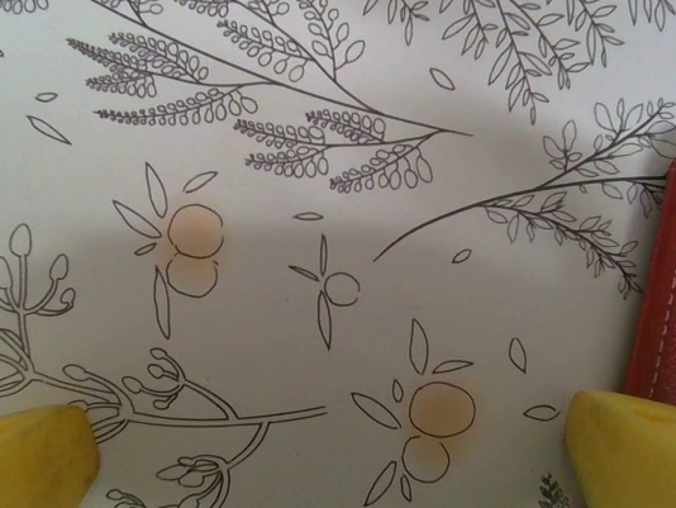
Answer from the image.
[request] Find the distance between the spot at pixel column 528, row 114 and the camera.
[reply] Approx. 9.5 cm.
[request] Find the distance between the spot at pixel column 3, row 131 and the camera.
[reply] Approx. 8.8 cm.
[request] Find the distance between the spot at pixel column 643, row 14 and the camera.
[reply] Approx. 9.6 cm.
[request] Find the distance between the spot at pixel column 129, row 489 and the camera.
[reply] Approx. 9.3 cm.
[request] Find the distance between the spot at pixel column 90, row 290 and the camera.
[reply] Approx. 9.1 cm.
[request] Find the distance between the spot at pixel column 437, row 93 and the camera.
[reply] Approx. 9.4 cm.
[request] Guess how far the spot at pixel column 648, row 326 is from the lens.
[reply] Approx. 9.6 cm.
